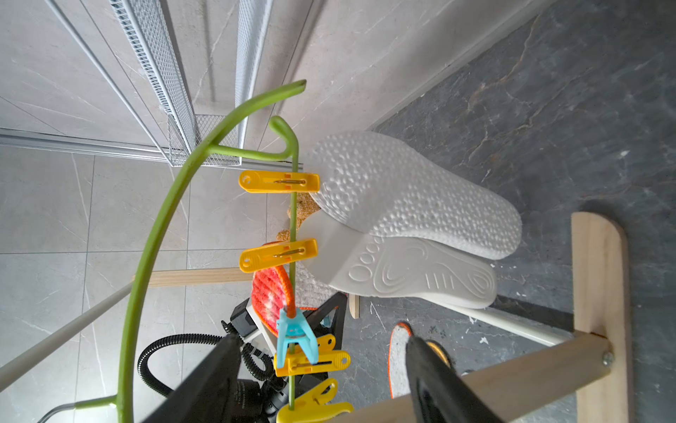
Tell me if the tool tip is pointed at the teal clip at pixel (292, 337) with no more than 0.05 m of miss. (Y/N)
N
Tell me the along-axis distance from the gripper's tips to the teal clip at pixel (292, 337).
approximately 5.0 cm
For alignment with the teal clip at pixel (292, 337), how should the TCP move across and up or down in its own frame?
2.4 cm left and 6.0 cm down
